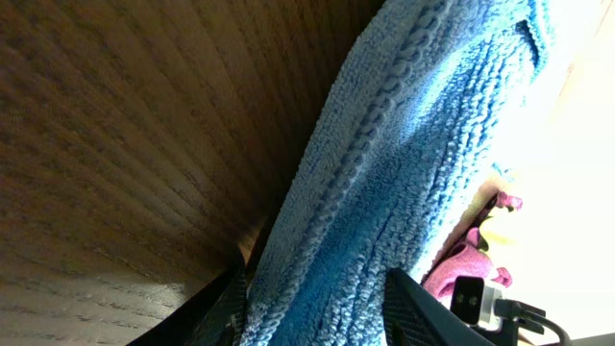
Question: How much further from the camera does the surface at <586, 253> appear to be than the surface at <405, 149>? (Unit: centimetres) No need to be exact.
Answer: 57

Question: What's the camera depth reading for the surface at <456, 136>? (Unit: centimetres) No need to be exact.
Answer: 9

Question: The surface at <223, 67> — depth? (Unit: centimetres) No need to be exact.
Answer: 5

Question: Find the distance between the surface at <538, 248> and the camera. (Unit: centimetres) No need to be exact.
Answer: 76

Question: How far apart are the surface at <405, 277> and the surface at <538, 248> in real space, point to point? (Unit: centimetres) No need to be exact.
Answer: 88

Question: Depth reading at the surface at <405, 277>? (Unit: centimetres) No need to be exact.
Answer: 8

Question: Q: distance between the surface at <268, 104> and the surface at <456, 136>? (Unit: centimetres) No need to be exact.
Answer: 6

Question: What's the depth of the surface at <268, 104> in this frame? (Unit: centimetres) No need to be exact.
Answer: 7

